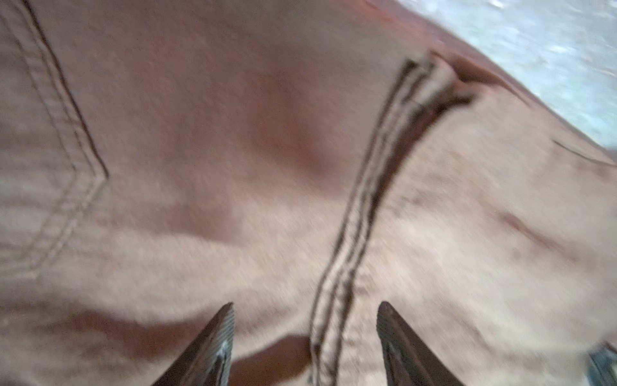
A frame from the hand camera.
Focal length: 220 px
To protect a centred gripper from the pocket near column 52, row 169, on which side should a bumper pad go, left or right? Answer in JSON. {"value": "left"}
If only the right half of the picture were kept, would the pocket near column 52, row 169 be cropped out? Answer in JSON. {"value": "yes"}
